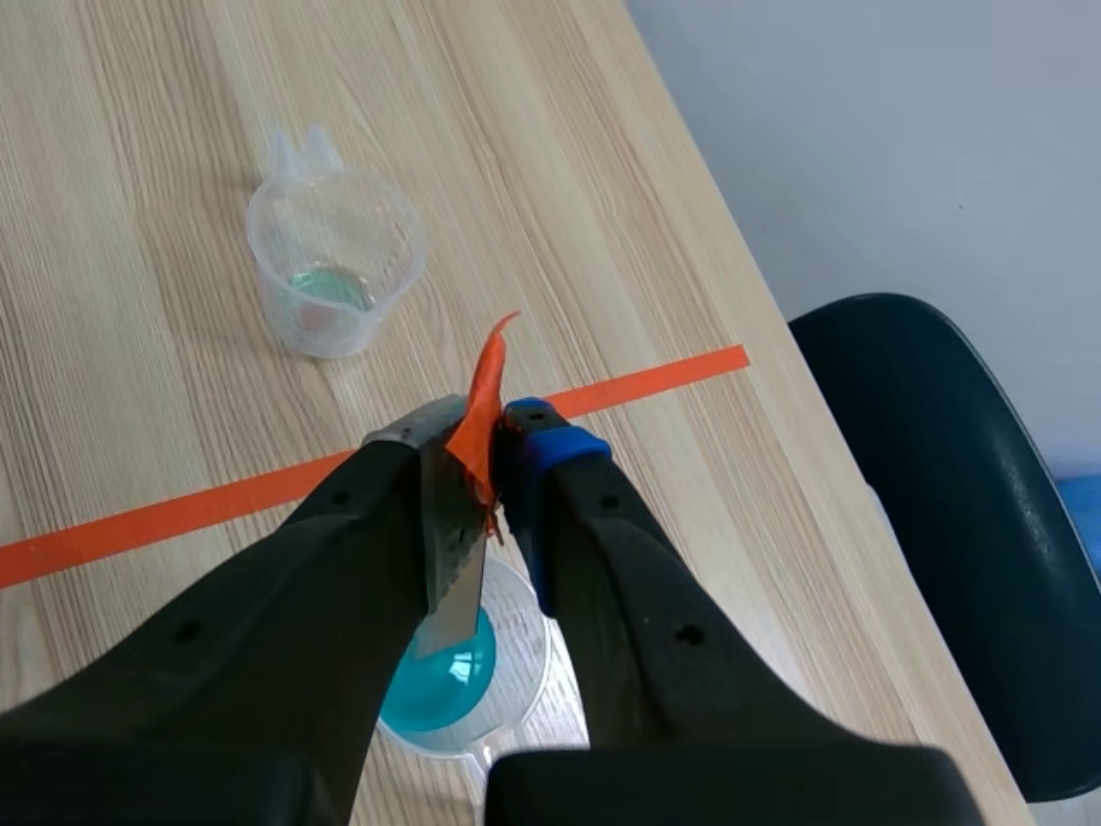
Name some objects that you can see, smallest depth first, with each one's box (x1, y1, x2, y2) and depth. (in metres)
- orange tape strip: [0, 346, 748, 587], 0.329 m
- clear measuring cup: [378, 558, 550, 807], 0.370 m
- clear measuring cup: [246, 126, 427, 358], 0.447 m
- dark green chair: [790, 294, 1101, 802], 0.571 m

